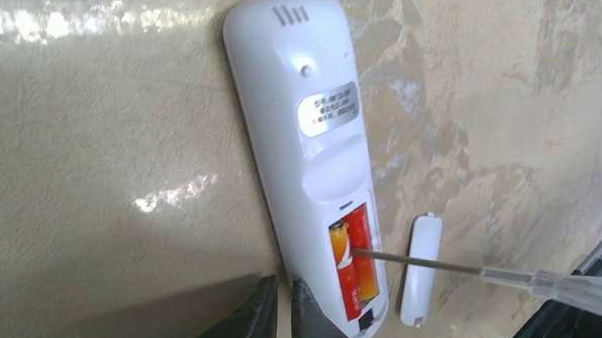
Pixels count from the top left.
**Question:** From the fingertips, how far forward (along the gripper axis) is the small white rectangular battery cover at <427, 227>? Answer in a sentence.
**Answer:** The small white rectangular battery cover at <427, 227> is 61 mm ahead.

**Question:** If I'm looking through this camera, how far away is the thin shaft? Tell me briefly.
**Answer:** Somewhere near 157 mm.

**Question:** How far does the screwdriver lie from the point of view of this shot? Answer in a sentence.
**Answer:** It's roughly 122 mm from the lens.

**Question:** How far does the small white rectangular battery cover at <427, 227> sit to either side of the jaws? Answer in a sentence.
**Answer:** That's 74 mm right.

